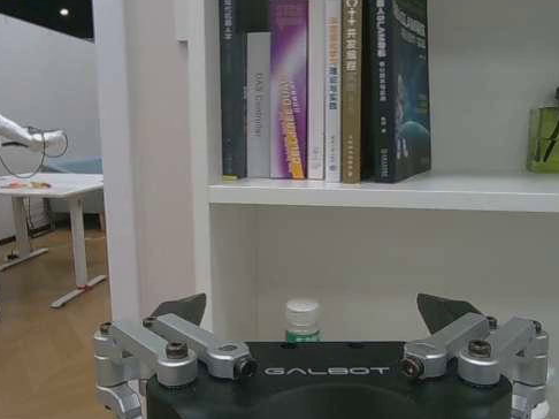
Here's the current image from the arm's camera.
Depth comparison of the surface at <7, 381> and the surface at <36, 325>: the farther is the surface at <36, 325>.
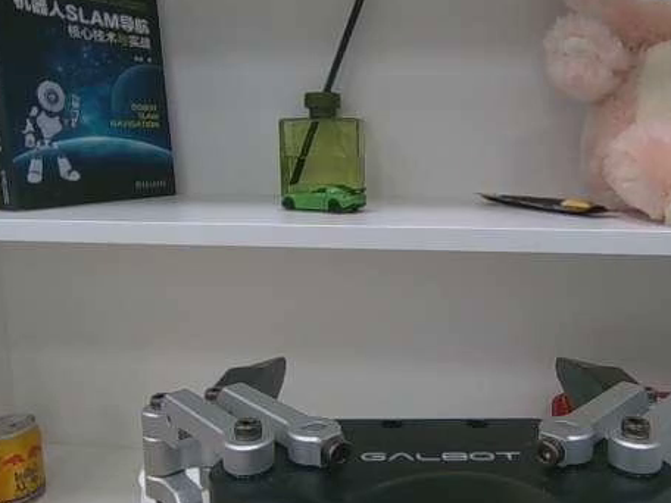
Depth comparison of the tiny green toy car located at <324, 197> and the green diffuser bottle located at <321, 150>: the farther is the green diffuser bottle.
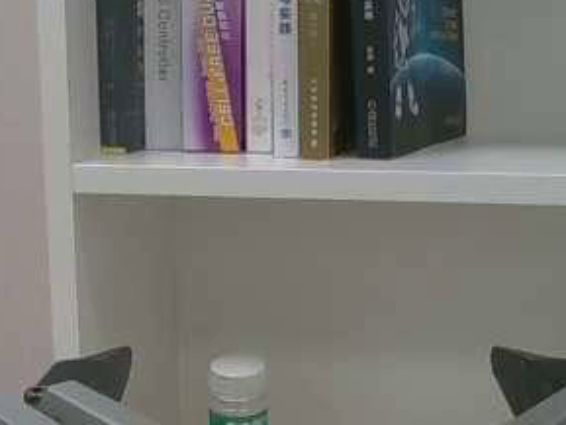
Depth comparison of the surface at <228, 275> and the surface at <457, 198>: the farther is the surface at <228, 275>.
